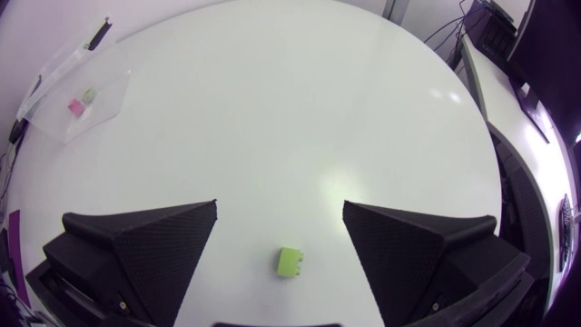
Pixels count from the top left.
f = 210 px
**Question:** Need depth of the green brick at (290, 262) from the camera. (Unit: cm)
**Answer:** 19.1 cm

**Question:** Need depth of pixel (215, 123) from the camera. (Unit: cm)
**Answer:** 30.7 cm

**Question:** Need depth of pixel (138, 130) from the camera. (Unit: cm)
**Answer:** 30.7 cm

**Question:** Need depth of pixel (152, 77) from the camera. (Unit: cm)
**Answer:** 37.0 cm

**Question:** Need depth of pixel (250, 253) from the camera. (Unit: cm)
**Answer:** 22.3 cm

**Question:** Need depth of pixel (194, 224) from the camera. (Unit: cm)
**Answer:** 8.0 cm

